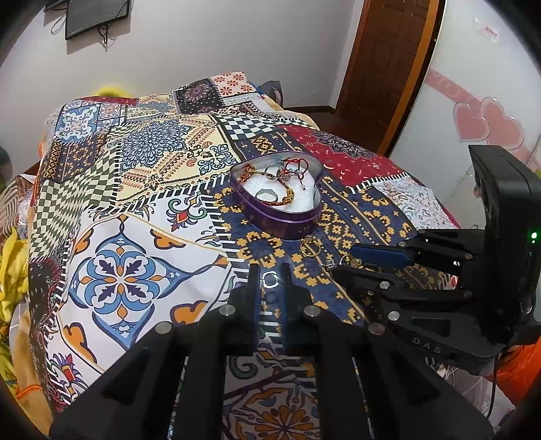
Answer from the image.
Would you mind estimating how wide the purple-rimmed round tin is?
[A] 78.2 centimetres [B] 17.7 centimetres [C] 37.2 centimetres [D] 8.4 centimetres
[D] 8.4 centimetres
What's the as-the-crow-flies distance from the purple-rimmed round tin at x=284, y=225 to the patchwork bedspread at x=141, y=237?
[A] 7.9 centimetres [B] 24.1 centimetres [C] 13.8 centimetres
[C] 13.8 centimetres
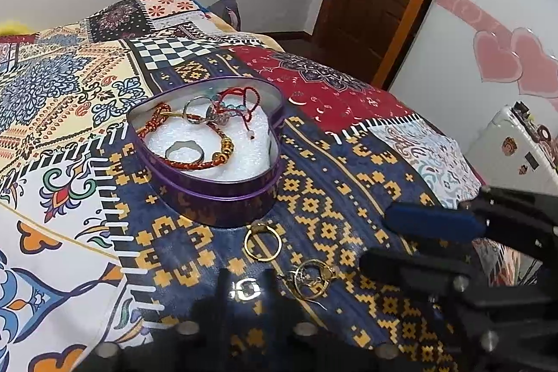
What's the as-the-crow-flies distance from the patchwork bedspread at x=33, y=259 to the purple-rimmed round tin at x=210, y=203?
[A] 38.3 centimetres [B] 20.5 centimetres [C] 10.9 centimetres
[C] 10.9 centimetres
